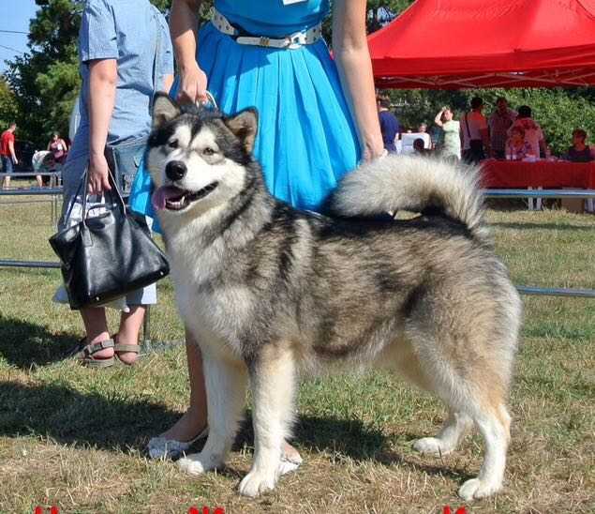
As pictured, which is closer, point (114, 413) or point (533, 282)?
point (114, 413)

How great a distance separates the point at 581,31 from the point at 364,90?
8.83 metres

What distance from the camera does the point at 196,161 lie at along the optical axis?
283cm

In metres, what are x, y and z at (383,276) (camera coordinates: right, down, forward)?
(0.32, 0.07, 3.04)

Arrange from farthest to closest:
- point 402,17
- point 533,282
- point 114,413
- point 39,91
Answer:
point 39,91, point 402,17, point 533,282, point 114,413

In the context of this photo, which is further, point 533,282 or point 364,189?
point 533,282

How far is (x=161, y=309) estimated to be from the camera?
251 inches

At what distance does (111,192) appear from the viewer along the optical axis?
4305 millimetres

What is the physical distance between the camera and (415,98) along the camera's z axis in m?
34.6

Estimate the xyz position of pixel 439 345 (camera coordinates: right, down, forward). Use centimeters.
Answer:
(52, 32, 298)

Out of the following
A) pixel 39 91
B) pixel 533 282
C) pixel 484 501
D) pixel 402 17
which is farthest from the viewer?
pixel 39 91

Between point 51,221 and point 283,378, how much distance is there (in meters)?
11.5

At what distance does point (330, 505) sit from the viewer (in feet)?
9.50

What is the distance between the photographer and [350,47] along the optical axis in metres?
3.13

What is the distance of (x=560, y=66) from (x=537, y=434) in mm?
8388

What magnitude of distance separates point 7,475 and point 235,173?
146cm

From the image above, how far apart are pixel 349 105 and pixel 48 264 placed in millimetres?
3744

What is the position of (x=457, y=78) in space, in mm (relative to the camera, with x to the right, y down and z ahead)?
(2687, -2994, 13773)

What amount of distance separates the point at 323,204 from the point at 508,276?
0.78m

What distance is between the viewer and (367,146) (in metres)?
3.25

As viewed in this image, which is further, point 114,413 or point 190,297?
point 114,413

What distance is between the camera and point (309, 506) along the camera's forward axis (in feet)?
9.45

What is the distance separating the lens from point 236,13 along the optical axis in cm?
317
